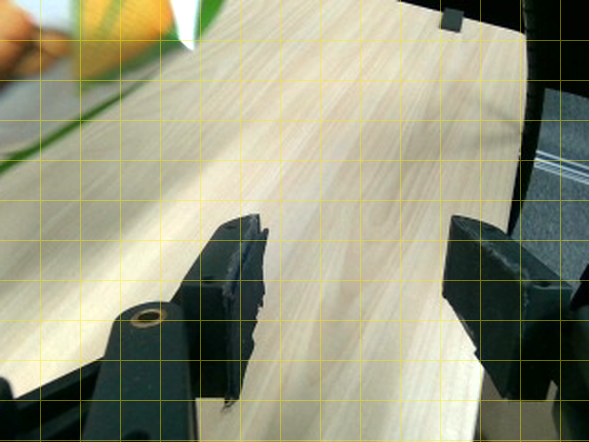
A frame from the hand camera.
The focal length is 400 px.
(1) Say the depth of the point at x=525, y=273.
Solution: 7.2 cm
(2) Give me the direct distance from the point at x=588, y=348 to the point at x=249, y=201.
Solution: 19.1 cm
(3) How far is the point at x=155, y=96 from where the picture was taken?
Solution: 29.4 cm
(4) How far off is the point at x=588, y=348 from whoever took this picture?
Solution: 5.9 cm
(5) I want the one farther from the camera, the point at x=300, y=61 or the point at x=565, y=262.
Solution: The point at x=565, y=262
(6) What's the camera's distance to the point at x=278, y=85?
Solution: 30.7 cm
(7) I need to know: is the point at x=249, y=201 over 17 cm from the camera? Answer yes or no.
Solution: Yes
